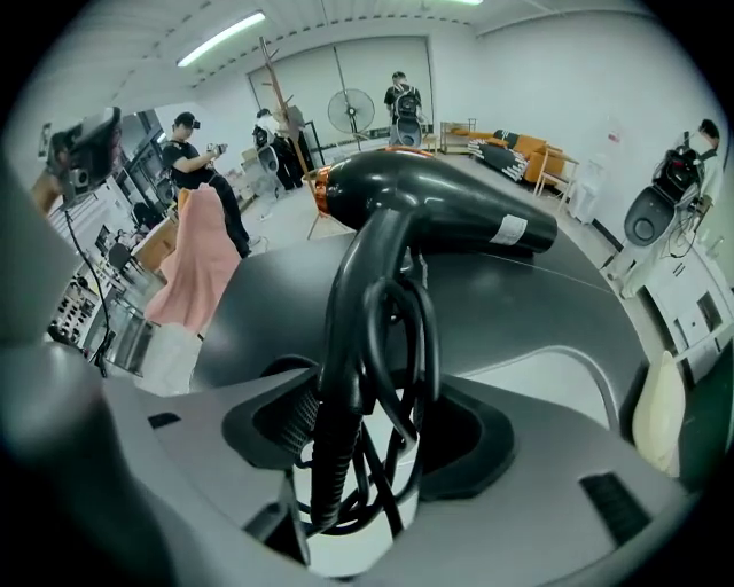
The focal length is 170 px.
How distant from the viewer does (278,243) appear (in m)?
1.748

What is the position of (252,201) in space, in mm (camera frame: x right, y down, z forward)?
(-2524, -1903, 3121)

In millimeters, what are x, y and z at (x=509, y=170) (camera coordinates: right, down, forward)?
(2007, -1692, 1773)

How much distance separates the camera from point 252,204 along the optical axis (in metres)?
2.933

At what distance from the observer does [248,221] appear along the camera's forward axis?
94.74 inches

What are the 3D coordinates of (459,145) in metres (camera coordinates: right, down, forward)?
(1.889, -3.013, 2.766)

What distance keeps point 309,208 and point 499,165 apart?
293.0 centimetres

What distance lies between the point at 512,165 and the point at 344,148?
10.513 feet

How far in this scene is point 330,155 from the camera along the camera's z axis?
10.622 feet

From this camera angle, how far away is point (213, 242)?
29.95 inches

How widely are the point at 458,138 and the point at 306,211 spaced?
11.239 ft

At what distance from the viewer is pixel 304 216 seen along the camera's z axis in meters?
2.028

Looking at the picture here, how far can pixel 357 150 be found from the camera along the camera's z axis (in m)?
3.166

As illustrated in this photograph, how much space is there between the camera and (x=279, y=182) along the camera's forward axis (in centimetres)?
307.0

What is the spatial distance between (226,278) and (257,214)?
7.373ft

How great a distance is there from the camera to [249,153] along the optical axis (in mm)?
2758
